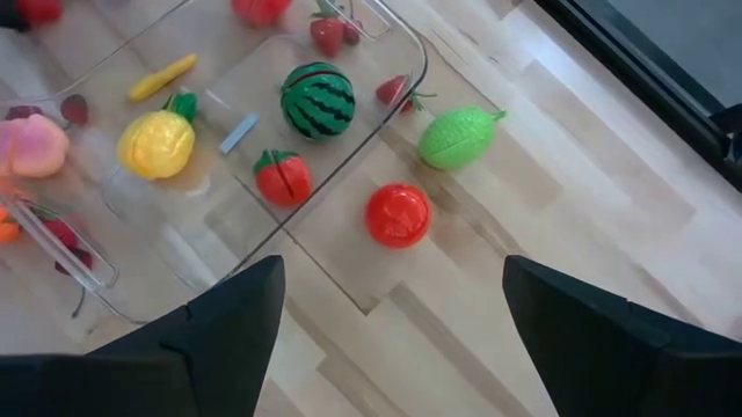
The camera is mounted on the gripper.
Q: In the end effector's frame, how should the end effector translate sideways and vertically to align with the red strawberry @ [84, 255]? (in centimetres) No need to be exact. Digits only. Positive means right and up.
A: (-24, -9)
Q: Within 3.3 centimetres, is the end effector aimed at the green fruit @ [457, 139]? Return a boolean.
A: False
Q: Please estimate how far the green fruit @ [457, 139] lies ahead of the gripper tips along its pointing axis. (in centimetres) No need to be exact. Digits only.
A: 22
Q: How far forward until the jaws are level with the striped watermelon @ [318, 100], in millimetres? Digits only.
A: 211
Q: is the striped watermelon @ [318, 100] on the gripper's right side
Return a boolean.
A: False
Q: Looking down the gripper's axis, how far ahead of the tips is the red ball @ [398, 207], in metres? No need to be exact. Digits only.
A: 0.18
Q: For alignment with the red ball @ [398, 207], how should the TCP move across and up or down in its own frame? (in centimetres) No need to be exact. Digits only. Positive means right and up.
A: (1, -5)
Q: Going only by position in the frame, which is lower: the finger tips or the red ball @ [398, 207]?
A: The finger tips
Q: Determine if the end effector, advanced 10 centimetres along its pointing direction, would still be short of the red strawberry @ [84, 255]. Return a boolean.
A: True
